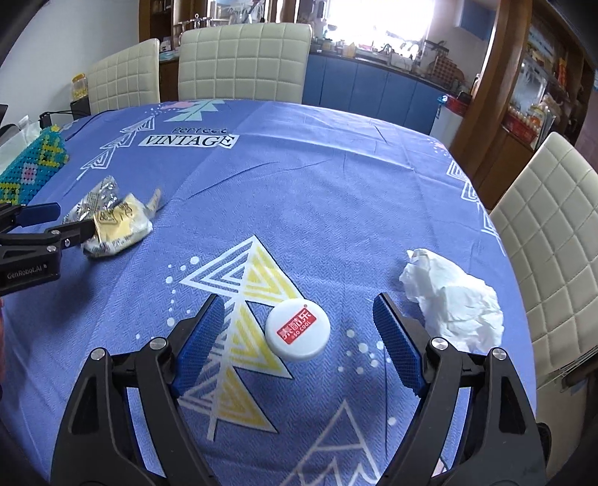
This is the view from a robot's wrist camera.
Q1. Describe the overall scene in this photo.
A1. A robot gripper with blue pads reaches over a table covered by a blue cloth with a tree pattern. Several small items, including what looks like litter, lie on the table. Pale quilted chairs stand around it, and a kitchen with blue cabinets and a bright window is in the background.

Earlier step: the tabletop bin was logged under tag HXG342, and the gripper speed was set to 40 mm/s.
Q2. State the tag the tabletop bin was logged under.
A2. HXG342

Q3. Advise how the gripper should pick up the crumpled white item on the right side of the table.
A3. Pinch it gently from both sides

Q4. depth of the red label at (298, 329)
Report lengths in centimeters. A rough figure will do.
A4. 13 cm.

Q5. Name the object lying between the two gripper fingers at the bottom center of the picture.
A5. A round white lid or cap

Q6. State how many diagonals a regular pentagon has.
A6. Five

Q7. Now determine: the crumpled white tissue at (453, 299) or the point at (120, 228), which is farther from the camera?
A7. The point at (120, 228).

